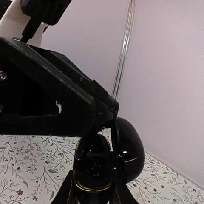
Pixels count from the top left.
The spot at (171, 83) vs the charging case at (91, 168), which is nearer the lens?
the charging case at (91, 168)
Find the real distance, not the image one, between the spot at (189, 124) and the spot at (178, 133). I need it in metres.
about 0.066 m
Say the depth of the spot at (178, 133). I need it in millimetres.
about 572 mm
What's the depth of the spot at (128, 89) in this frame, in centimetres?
about 83.5 cm
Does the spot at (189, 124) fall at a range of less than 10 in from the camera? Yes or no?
no
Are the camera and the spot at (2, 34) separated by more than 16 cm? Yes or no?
no
